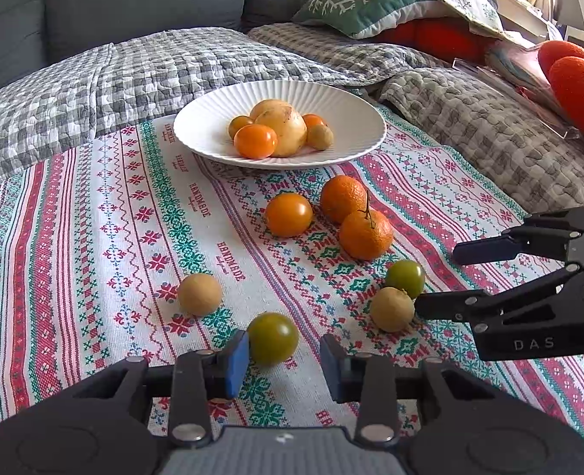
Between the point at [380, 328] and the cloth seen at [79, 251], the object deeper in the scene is the cloth seen at [79, 251].
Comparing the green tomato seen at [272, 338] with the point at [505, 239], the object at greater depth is the point at [505, 239].
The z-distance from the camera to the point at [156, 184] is 280 mm.
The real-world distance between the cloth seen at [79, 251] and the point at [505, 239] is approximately 323 mm.
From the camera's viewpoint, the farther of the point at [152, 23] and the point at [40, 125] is the point at [152, 23].
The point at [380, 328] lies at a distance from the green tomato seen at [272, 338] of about 69 mm.
